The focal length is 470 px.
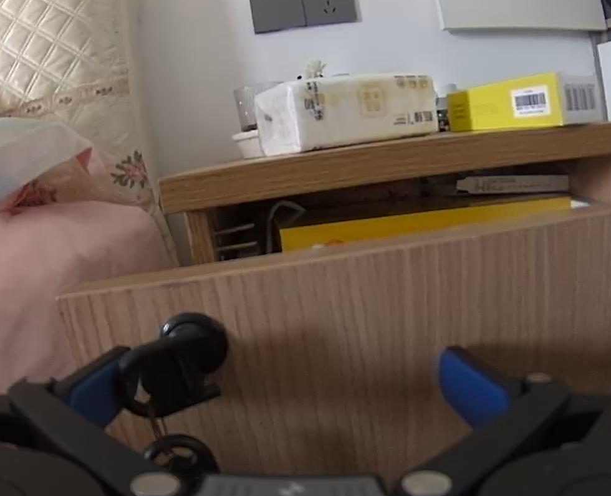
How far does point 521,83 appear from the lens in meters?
0.322

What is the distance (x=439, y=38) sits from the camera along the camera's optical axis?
0.705 metres

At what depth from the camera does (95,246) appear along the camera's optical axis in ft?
1.331

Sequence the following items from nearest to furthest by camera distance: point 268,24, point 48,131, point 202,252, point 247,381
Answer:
point 247,381, point 202,252, point 48,131, point 268,24

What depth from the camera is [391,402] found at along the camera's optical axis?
0.153 m

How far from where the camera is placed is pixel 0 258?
0.285 m

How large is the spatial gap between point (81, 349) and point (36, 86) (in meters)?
0.587

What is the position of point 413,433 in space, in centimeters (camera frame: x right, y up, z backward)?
(3.9, -6.7, -15.5)

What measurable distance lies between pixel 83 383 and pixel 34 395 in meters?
0.019

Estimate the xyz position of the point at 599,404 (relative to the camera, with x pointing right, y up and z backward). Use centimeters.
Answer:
(6.2, -3.3, -7.9)

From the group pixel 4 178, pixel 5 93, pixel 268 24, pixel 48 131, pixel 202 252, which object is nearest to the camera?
pixel 202 252

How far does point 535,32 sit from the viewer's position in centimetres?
70.1

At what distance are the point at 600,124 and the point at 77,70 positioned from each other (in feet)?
2.080

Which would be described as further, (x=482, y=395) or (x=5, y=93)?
(x=5, y=93)

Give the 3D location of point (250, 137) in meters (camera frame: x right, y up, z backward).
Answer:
(-0.059, 0.120, -0.491)

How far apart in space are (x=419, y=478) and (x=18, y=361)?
0.267m

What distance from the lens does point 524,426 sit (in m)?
0.073

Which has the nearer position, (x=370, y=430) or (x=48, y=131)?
(x=370, y=430)

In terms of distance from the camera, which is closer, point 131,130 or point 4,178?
point 4,178

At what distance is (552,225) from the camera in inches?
5.62

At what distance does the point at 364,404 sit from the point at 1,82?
2.285 feet

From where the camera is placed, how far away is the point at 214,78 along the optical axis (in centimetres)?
70.7

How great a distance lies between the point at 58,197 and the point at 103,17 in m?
0.275
